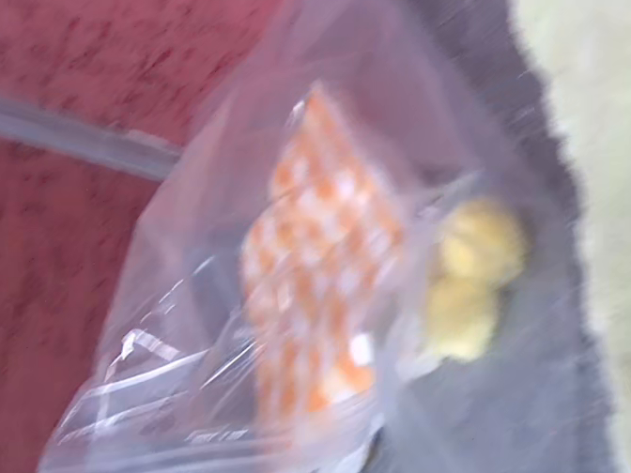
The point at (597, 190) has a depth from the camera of 8 in.
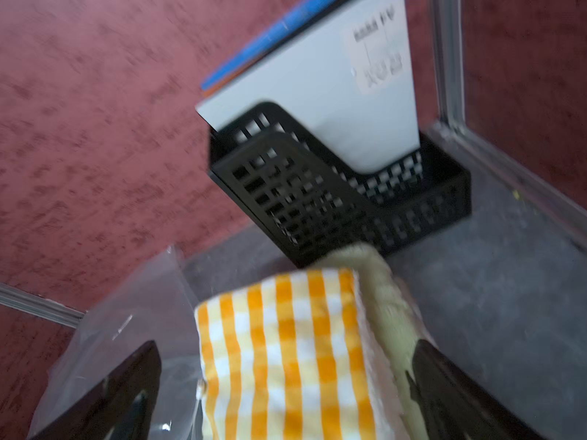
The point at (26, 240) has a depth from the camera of 23 in.
